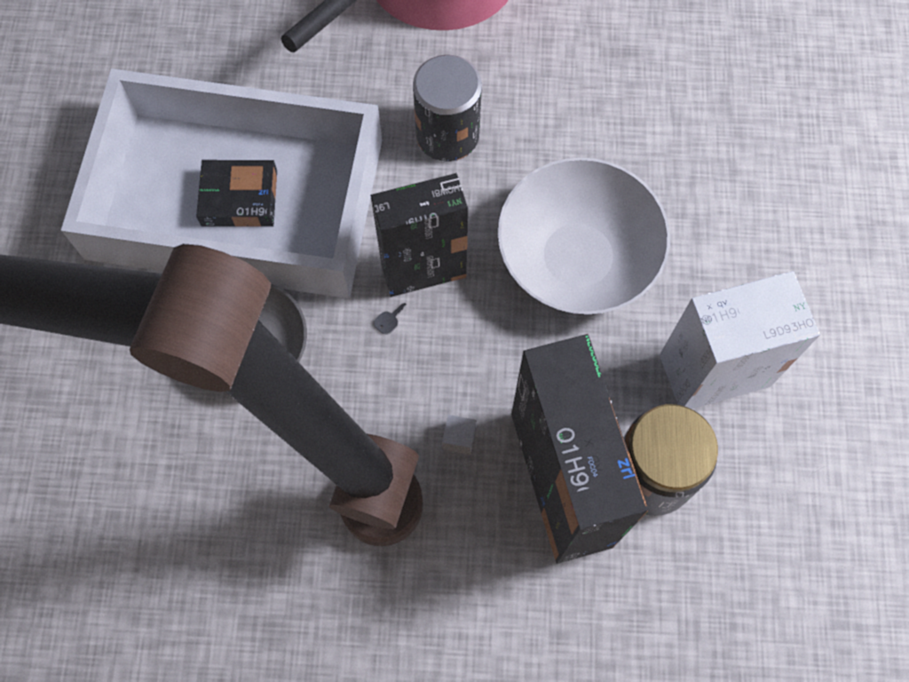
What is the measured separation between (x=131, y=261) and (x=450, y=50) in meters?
0.45

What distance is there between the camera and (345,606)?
1.05m

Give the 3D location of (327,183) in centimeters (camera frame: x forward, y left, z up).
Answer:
(120.8, 14.5, 18.0)

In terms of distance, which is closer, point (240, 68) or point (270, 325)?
point (270, 325)

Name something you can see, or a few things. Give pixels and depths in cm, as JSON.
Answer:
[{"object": "key", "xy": [388, 320], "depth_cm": 115.1}, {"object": "box", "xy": [422, 233], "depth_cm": 103.6}]

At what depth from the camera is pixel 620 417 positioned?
1.12 m

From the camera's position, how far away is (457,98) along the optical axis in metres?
1.12

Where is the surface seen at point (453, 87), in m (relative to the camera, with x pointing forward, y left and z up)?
(1.126, 0.001, 0.269)

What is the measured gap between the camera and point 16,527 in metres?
1.08

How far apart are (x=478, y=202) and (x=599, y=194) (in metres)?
0.14

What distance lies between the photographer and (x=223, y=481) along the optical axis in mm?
1095

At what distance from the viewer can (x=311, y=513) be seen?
3.557 ft

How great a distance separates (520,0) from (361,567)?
0.70 metres

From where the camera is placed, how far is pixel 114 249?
1134 mm

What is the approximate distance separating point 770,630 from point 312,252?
621 mm

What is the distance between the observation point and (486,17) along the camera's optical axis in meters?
1.28

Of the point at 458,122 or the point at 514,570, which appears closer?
the point at 514,570

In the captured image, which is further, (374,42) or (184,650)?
(374,42)
